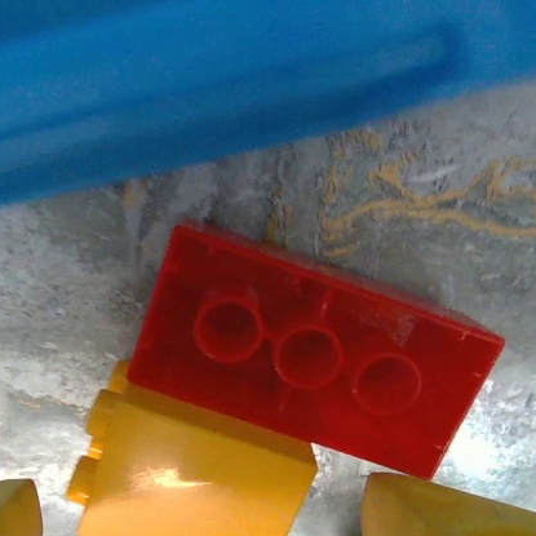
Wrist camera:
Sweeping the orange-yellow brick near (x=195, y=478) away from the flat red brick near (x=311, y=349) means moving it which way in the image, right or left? Left
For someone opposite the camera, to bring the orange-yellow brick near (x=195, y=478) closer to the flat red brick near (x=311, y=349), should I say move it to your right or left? Left
